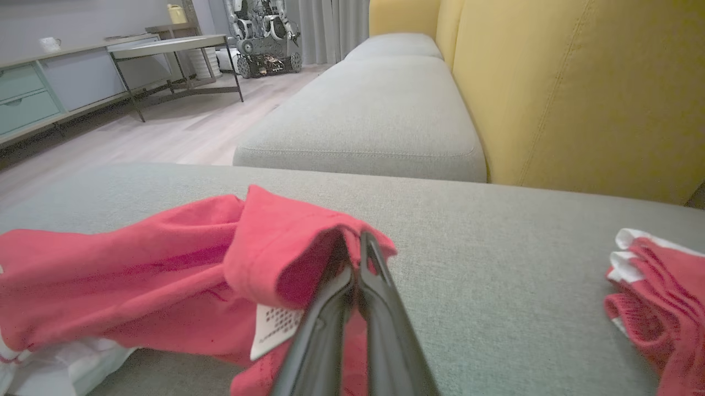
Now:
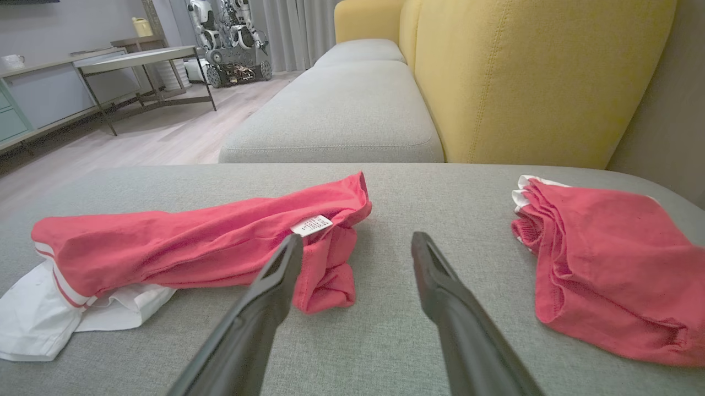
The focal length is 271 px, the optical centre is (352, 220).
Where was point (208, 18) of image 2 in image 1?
[242, 7]
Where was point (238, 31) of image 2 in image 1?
[270, 21]
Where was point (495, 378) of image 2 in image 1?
on the gripper
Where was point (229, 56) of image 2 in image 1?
[260, 46]
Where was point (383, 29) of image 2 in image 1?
[418, 23]
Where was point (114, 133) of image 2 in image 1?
[142, 119]
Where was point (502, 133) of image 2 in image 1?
[567, 152]
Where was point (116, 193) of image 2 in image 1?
[109, 198]
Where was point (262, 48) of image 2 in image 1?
[293, 39]
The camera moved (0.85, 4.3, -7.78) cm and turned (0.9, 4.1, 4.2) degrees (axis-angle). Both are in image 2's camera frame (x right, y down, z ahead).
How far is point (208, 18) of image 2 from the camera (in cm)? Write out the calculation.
In image 1: (242, 7)
Lens distortion: small
Without the rotation = (242, 7) rotated by (-0.9, -4.1, -4.2) degrees = (204, 16)
Disparity in x = 204 - 208 = -4 px, too small to triangulate
Depth ≈ 296.5 cm
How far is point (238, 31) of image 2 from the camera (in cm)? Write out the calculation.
In image 1: (270, 21)
Lens distortion: small
Without the rotation = (270, 21) rotated by (-0.9, -4.1, -4.2) degrees = (235, 30)
Disparity in x = 235 - 238 = -3 px, too small to triangulate
Depth ≈ 289.7 cm
